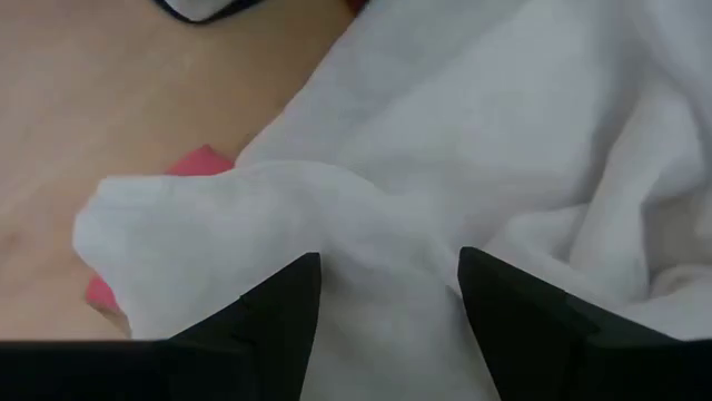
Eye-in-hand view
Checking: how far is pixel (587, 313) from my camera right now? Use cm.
6.6 cm
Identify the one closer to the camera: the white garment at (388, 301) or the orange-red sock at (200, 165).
the white garment
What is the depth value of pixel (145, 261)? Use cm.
12.2 cm
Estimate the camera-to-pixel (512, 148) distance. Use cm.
14.6 cm
